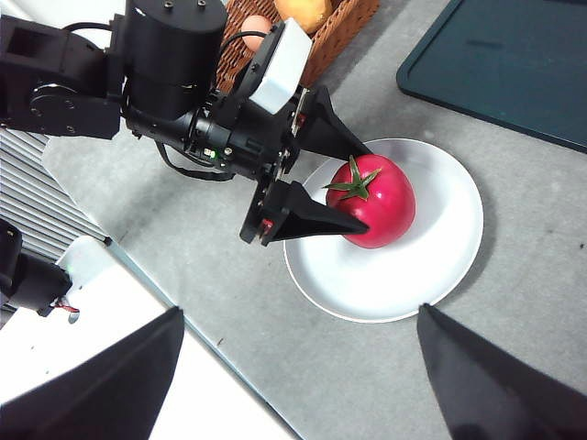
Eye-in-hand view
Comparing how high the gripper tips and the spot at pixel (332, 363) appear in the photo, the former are higher.
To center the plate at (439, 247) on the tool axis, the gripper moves 0.121 metres right and 0.082 metres down.
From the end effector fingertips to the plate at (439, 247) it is 0.267 metres.
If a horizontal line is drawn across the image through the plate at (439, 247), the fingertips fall below it.
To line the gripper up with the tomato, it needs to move 0.060 metres right.
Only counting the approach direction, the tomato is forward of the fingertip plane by 0.206 metres.
